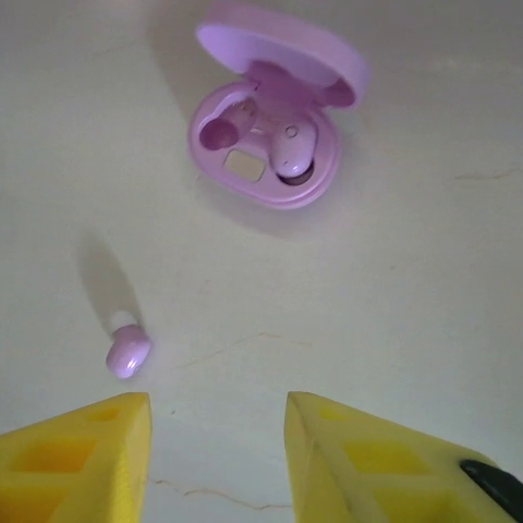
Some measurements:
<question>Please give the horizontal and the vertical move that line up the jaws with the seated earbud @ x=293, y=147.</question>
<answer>right by 2.6 cm and up by 4.1 cm</answer>
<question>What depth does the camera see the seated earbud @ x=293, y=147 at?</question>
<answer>14.7 cm</answer>
